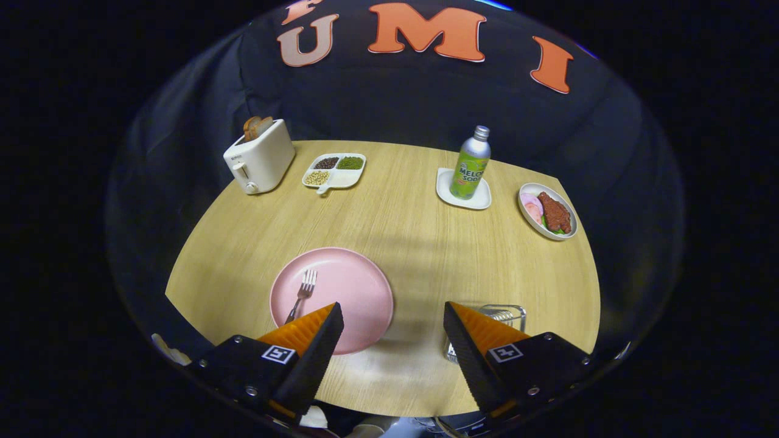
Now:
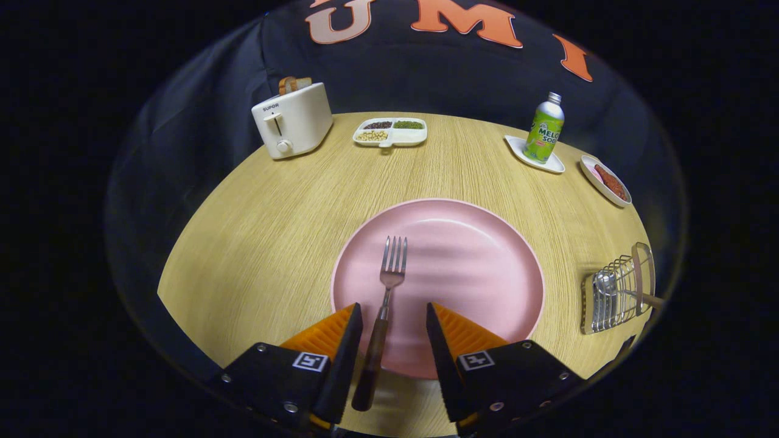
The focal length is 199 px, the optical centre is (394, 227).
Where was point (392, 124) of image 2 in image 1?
[337, 162]
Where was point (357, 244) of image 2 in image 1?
[285, 276]
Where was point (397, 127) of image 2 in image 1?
[339, 167]
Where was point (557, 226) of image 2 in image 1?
[445, 267]
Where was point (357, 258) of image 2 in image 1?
[286, 285]
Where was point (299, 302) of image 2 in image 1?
[258, 304]
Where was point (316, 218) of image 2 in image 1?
[269, 252]
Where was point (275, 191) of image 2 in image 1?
[246, 226]
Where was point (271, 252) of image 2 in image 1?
[244, 273]
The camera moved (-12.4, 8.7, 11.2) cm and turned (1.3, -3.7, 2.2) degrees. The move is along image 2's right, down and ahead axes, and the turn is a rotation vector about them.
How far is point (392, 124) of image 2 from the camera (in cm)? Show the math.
Same point in image 1: (337, 162)
Lens distortion: too large to triangulate
Depth by eye ~ 40.5 cm
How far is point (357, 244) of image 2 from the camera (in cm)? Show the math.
Same point in image 1: (285, 276)
Lens distortion: too large to triangulate
Depth by eye ~ 19.4 cm
